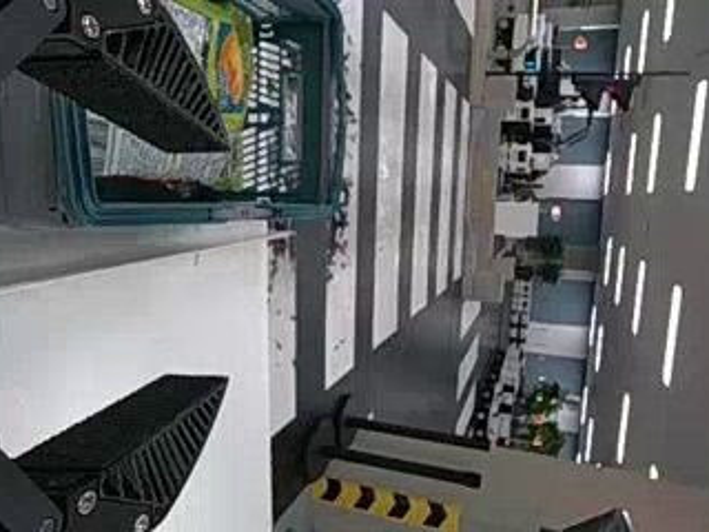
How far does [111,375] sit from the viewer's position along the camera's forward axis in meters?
0.455

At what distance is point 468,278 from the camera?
668.3 cm

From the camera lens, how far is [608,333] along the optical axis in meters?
10.564

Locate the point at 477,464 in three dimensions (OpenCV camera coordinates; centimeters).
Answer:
(75.4, 121.7, 288.8)

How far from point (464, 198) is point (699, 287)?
287.9cm

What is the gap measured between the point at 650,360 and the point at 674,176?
103.14 inches

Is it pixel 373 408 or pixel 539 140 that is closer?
pixel 373 408

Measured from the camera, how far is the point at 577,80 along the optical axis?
5699mm

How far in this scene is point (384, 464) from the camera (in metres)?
2.444

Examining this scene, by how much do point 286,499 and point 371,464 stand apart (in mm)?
442

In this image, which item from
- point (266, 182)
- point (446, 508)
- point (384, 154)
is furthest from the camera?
point (384, 154)

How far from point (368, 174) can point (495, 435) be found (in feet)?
25.138

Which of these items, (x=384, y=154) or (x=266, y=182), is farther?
(x=384, y=154)

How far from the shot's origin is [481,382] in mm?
9811

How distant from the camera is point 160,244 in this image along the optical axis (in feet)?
1.624

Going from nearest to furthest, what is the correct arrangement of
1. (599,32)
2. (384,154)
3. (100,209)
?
(100,209)
(384,154)
(599,32)

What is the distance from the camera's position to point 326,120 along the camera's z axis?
1.573 feet

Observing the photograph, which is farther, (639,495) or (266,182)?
(639,495)

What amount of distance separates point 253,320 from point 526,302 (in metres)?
14.909

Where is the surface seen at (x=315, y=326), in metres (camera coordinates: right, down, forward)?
(-0.197, 0.317, 2.529)

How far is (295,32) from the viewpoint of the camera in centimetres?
47.9

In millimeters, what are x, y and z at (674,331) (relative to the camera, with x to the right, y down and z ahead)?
(3903, 800, 5531)

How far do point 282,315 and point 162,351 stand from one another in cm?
170.3
